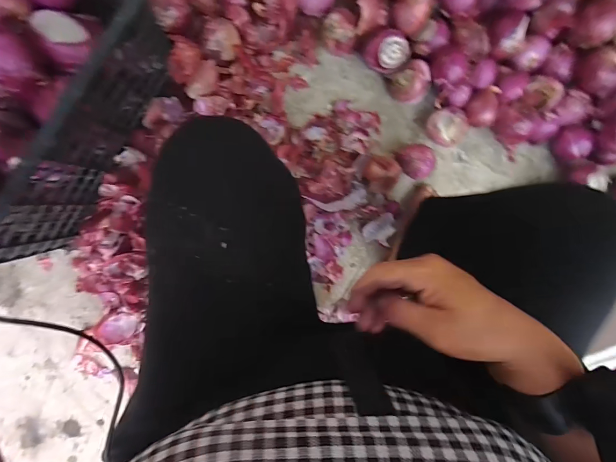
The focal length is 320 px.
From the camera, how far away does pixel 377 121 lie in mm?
751

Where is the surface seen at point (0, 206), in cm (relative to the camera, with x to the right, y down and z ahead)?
(-41.8, -3.3, 43.8)

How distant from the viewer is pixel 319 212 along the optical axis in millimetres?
736

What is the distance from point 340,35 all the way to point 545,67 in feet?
1.569

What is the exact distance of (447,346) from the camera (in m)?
0.230

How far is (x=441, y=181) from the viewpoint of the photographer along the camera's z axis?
77.6cm

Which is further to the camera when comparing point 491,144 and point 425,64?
point 491,144

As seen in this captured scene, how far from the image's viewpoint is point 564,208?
36.7cm

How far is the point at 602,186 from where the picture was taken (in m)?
0.760

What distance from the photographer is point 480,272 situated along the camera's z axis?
1.625ft

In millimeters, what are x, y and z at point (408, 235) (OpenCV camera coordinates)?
(215, 8, 687)

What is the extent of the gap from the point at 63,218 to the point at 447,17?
0.871m

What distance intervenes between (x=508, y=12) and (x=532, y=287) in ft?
1.938

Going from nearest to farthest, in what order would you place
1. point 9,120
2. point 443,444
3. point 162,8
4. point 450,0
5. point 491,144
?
point 443,444 < point 9,120 < point 162,8 < point 450,0 < point 491,144

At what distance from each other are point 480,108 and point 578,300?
52.6 centimetres

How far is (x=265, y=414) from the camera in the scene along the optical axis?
0.242 meters

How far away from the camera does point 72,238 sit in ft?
2.233

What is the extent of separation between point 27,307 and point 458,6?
111.0cm

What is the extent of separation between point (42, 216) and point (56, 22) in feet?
0.997

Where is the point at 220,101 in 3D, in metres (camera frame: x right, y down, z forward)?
(-0.185, -0.276, 0.682)

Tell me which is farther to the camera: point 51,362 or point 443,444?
point 51,362

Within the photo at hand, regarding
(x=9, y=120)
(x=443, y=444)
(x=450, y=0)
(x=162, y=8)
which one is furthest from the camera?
(x=450, y=0)
